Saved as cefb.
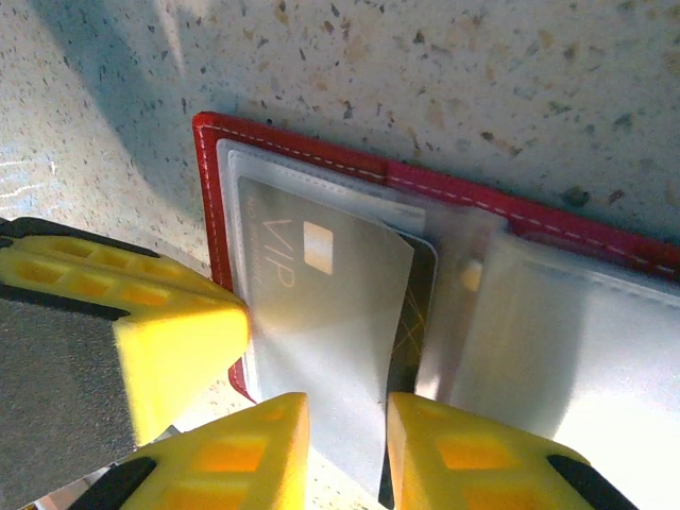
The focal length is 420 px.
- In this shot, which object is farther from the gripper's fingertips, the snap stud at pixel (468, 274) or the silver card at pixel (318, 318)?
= snap stud
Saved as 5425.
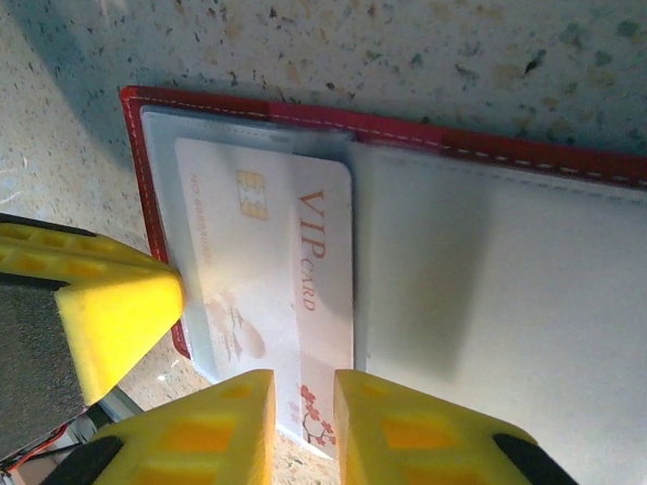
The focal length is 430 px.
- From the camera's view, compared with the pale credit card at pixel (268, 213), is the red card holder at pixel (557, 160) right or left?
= right
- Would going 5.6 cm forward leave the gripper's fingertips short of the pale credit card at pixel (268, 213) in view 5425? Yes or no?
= no
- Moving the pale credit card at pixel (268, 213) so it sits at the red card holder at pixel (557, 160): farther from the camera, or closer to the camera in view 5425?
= closer
